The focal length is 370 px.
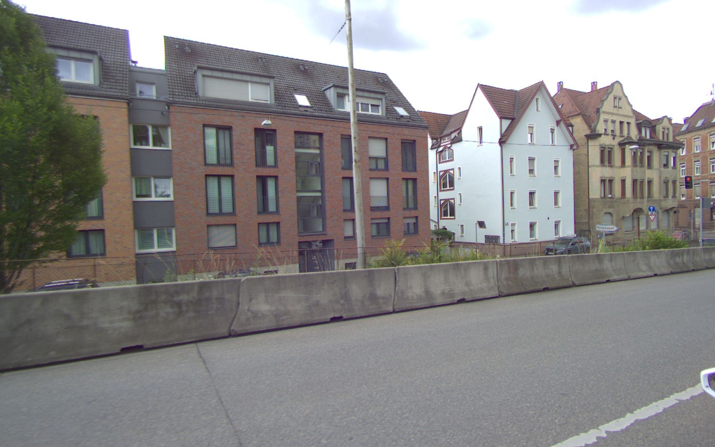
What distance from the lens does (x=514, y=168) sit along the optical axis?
1300 inches

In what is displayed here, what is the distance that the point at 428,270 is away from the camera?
7764 millimetres

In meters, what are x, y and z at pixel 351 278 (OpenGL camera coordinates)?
(-0.12, -0.96, -6.79)

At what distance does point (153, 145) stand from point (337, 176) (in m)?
10.9

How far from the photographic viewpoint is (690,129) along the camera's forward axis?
60.1m

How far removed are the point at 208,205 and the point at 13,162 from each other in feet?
47.7

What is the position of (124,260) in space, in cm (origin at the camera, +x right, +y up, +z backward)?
(-1213, -186, -1937)

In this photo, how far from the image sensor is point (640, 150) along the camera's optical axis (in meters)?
41.1

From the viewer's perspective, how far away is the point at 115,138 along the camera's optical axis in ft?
62.9

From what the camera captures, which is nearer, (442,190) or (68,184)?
(68,184)

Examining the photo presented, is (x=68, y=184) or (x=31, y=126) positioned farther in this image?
(x=68, y=184)

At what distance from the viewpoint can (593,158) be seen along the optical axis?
38.5 metres

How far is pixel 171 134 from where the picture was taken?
20.3 metres

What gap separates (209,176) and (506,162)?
24334 mm

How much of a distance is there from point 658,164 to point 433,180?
91.7 feet

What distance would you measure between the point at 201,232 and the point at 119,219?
4.01 meters

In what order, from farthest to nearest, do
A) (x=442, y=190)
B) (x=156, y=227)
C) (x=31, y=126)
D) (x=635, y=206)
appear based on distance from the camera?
(x=635, y=206) > (x=442, y=190) > (x=156, y=227) > (x=31, y=126)

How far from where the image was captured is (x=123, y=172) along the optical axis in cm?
1935

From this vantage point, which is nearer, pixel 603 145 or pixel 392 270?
pixel 392 270

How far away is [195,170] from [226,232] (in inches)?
149

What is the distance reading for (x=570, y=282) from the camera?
32.9 ft

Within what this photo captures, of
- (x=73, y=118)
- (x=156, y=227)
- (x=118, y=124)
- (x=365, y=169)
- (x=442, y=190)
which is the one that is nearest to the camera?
(x=73, y=118)

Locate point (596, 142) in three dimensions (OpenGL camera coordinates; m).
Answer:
(24.99, 8.19, -38.84)
